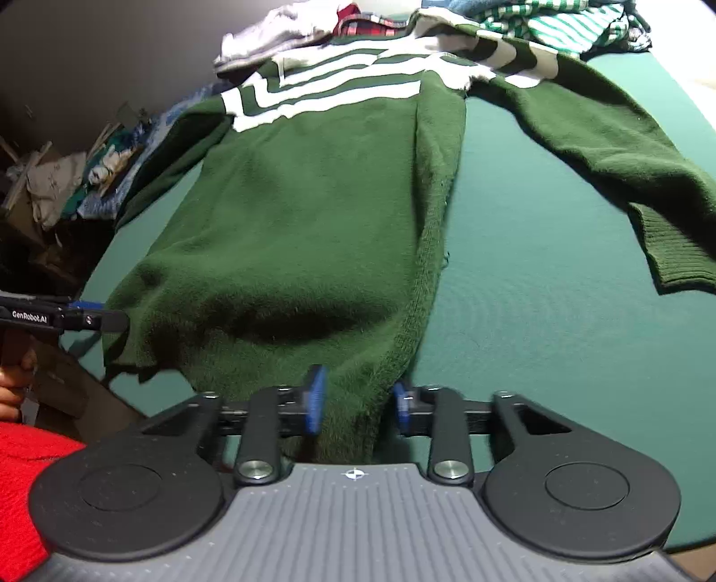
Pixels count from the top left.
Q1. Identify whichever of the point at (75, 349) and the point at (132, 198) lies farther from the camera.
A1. the point at (132, 198)

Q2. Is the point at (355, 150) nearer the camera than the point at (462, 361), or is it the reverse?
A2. the point at (462, 361)

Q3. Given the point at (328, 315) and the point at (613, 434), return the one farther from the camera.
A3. the point at (328, 315)

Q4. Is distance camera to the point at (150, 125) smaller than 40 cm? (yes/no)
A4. no

